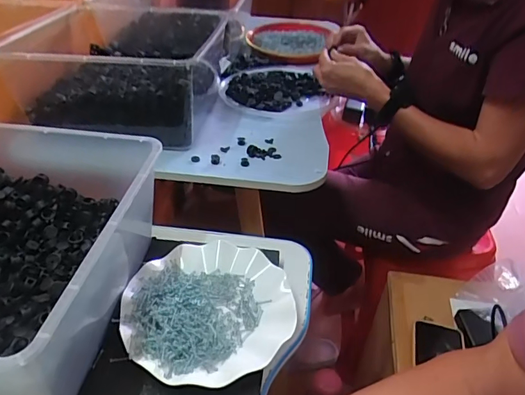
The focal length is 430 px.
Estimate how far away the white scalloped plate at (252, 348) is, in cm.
47.7
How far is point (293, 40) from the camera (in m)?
1.05
